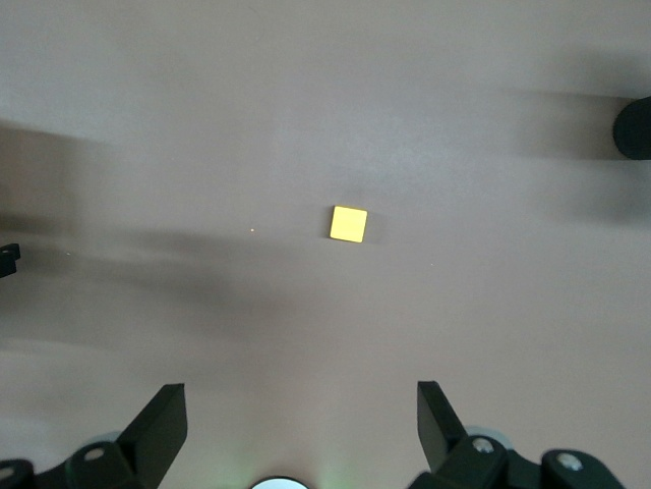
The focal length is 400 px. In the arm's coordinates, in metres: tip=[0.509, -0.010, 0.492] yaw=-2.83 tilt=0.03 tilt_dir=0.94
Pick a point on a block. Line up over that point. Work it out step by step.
Block: pixel (349, 224)
Spot straight below the gripper: (325, 242)
Error right in the image ≈ 0.038 m
Error up in the image ≈ 0.034 m
Image right, in the arm's axes = (cos(yaw), sin(yaw)) = (cos(-2.83), sin(-2.83)) = (-0.952, -0.307)
Image up, in the arm's axes = (-sin(yaw), cos(yaw)) = (0.307, -0.952)
Move = error right · image right + error up · image up = 0.038 · (-0.952, -0.307) + 0.034 · (0.307, -0.952) = (-0.026, -0.044) m
Goal = tip + move = (0.509, -0.010) + (-0.026, -0.044) = (0.483, -0.054) m
Length of the move = √((-0.026)² + (-0.044)²) = 0.051 m
Already lined up (within 0.02 m)? 0.051 ≥ 0.02, so no
